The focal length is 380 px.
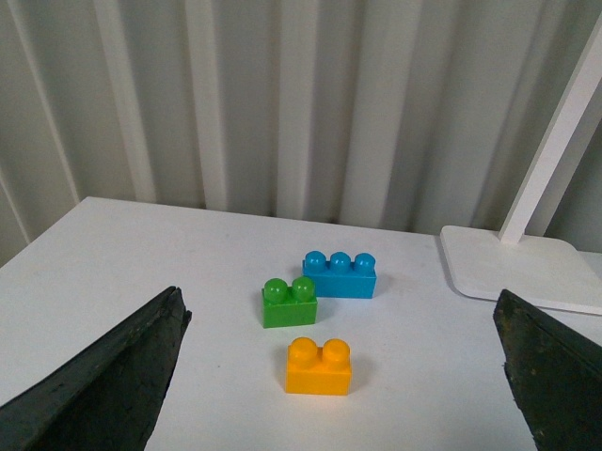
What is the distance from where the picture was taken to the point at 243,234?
24.58 inches

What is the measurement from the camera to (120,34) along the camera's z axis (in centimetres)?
56.0

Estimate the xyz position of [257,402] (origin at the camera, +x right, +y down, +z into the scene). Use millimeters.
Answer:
(-43, 171, 372)

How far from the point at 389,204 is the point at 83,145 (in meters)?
0.593

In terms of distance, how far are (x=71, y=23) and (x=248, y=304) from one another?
52.9cm

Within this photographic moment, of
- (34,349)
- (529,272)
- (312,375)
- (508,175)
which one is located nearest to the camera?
(312,375)

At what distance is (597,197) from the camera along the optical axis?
0.637 metres

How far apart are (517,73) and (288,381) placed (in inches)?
20.76

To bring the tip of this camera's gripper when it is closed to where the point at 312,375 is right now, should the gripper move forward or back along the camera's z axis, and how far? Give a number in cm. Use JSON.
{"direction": "forward", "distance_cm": 26.3}

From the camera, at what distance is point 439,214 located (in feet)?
2.238

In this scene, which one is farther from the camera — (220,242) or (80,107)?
(80,107)

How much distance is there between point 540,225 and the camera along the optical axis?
0.656 m

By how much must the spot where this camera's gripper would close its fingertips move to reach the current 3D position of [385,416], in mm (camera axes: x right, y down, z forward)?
(75, 163, 267)

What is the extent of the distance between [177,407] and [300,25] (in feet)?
1.674

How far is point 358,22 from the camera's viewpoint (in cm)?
55.0

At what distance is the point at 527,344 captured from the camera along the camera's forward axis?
8.5cm

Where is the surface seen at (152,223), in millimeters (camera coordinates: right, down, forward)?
(-249, -13, 635)

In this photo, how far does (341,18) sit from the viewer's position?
0.547m

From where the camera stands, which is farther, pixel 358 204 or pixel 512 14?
pixel 358 204

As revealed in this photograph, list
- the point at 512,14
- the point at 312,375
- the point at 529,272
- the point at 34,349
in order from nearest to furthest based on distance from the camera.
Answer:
1. the point at 312,375
2. the point at 34,349
3. the point at 512,14
4. the point at 529,272

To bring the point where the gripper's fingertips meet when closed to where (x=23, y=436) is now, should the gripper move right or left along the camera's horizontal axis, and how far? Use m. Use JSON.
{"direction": "left", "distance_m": 0.050}

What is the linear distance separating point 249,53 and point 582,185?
604 millimetres

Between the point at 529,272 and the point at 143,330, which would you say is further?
the point at 529,272

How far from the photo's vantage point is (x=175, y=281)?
1.697 feet

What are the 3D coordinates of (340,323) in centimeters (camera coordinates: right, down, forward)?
(5.0, 11.6, 46.7)

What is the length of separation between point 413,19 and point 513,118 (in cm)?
23.0

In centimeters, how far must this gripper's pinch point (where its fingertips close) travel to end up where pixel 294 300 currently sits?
34.3
